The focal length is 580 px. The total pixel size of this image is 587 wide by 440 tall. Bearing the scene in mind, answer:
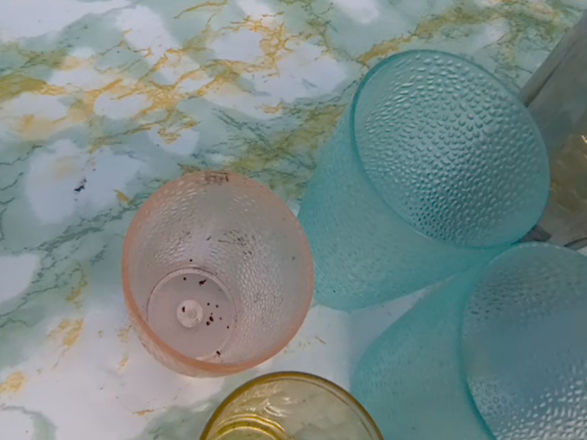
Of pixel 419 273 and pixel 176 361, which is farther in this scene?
pixel 419 273

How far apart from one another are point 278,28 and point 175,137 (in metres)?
0.101

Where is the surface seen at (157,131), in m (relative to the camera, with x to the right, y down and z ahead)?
(-0.076, -0.046, 0.316)

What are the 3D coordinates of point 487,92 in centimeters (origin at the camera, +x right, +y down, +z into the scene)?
(7.3, -4.6, 23.9)

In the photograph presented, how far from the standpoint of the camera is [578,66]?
0.777ft

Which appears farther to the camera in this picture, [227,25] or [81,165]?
[227,25]

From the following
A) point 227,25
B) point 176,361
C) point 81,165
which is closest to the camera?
point 176,361

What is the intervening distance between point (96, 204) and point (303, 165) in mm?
119

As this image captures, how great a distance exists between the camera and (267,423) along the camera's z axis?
0.275 metres

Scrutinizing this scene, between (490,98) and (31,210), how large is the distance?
0.703ft

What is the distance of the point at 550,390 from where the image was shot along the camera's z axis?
0.666 ft

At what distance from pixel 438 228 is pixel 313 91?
17.2cm

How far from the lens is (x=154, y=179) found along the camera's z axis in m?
0.306

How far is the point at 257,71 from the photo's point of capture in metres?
0.351

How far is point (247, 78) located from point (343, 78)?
6.2 cm

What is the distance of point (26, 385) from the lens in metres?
0.250

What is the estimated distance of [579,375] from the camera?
20.9 cm

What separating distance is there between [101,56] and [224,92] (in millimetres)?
73

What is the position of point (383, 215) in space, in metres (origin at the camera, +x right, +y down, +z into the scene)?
(0.030, -0.001, 0.206)

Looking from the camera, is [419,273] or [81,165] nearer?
[419,273]

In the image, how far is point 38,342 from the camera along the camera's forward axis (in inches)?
10.16

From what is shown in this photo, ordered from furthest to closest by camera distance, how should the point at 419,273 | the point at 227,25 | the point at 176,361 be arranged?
the point at 227,25
the point at 419,273
the point at 176,361

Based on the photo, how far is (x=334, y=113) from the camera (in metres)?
0.358
